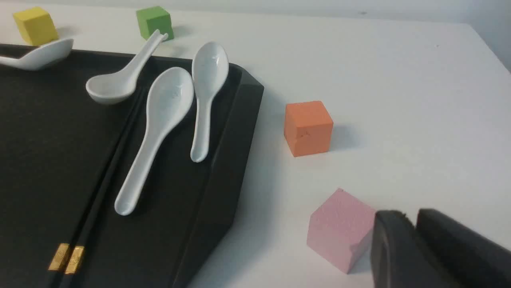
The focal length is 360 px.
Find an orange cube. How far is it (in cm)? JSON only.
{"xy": [308, 127], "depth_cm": 29.5}
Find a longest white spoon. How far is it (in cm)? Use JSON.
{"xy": [159, 119], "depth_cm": 32.1}
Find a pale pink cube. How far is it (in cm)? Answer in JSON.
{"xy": [339, 228], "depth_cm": 23.1}
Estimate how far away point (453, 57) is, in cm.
44.6
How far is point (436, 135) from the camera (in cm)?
33.5
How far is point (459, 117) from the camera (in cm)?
35.9
